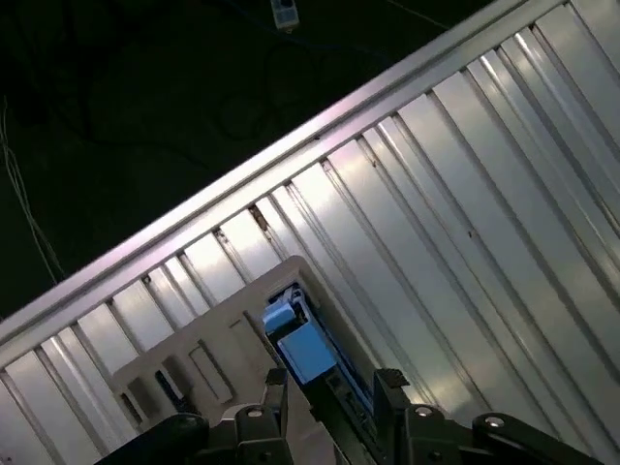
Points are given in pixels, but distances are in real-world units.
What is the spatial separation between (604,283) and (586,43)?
23.1 cm

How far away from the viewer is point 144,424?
1.124 feet

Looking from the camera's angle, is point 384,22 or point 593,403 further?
point 384,22

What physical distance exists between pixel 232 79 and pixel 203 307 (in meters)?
1.023

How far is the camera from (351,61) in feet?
3.967

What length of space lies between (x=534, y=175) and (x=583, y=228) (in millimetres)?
68

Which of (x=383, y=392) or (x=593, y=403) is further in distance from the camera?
(x=593, y=403)

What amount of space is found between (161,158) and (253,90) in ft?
1.176

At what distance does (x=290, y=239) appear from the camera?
36.0 centimetres

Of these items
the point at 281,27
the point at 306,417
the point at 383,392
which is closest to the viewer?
the point at 383,392

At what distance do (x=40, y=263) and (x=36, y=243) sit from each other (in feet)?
0.215

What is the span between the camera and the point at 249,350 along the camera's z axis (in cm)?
34.1

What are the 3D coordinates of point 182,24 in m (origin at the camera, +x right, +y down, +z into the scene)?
(-0.396, -0.672, 1.196)

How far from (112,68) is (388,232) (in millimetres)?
1208

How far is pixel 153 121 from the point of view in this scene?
1199 mm

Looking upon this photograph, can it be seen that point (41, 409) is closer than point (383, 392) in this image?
No

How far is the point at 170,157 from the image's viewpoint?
120.0cm

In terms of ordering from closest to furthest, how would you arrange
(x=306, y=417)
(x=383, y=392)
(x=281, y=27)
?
(x=383, y=392), (x=306, y=417), (x=281, y=27)

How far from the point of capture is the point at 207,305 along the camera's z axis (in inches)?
14.01

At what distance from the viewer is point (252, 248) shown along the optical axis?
0.359 m

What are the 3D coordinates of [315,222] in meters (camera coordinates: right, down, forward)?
(0.007, -0.015, 0.362)

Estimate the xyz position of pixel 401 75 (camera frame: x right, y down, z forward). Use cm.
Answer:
(8.8, -15.3, 35.9)

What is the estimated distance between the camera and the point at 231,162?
3.946ft
